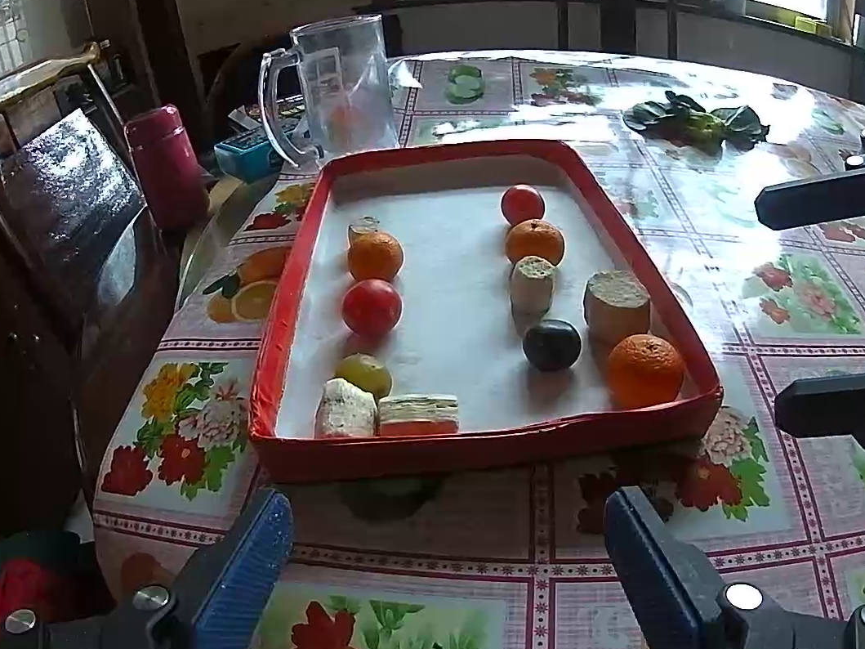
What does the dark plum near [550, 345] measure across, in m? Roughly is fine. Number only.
0.03
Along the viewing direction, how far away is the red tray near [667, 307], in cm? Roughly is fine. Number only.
24
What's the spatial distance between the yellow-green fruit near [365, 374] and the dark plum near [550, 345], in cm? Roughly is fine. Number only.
9
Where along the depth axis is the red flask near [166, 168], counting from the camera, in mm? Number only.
443
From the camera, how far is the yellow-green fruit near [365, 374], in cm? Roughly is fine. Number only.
23
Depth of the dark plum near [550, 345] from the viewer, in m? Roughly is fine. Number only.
0.23
